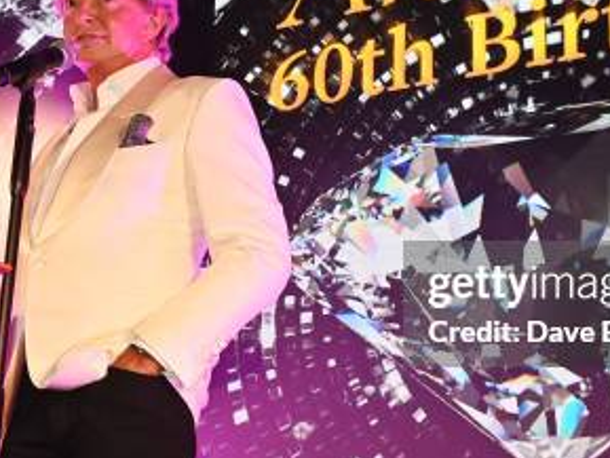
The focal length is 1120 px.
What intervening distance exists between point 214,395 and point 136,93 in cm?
152

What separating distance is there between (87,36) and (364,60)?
142 centimetres

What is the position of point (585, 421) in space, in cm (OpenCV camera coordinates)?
(62, 42, 252)

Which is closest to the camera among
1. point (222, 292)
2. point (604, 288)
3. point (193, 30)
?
point (222, 292)

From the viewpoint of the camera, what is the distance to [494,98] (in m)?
2.78

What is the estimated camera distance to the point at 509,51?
279cm

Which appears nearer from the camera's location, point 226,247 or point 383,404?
point 226,247

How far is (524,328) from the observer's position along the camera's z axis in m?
2.61

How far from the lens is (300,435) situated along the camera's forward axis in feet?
9.44

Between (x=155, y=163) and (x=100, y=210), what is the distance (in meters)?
0.10

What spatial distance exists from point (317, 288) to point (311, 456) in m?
0.43

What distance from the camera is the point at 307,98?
3082 millimetres

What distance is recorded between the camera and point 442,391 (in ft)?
8.85

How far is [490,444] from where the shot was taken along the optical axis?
262cm

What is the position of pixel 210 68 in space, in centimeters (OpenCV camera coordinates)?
(-28, -47, 326)

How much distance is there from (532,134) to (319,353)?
30.6 inches

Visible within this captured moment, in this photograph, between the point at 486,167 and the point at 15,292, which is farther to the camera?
the point at 486,167

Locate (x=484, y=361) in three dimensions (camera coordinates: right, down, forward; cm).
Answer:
(42, 31, 265)

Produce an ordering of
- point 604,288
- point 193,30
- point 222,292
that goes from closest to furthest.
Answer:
1. point 222,292
2. point 604,288
3. point 193,30

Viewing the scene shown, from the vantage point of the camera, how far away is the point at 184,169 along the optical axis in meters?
1.53

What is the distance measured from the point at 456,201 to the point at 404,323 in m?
0.33

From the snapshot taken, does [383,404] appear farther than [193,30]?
No

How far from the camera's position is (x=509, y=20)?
9.22ft
